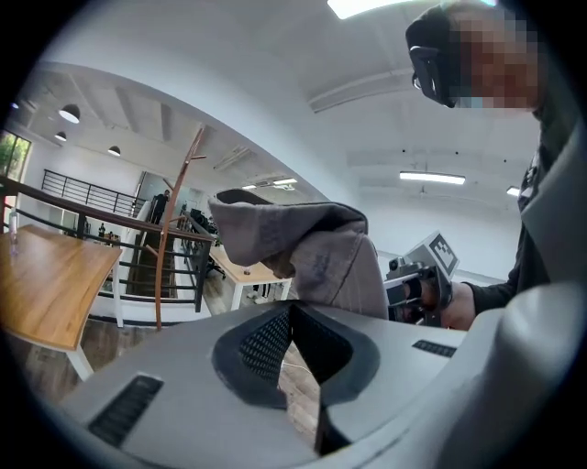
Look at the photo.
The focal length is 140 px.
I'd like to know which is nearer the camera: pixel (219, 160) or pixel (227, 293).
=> pixel (227, 293)
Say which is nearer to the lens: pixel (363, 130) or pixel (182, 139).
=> pixel (363, 130)
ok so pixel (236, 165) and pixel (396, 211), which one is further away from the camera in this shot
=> pixel (236, 165)
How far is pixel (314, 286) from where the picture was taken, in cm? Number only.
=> 10
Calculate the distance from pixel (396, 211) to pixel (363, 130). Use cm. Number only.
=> 221
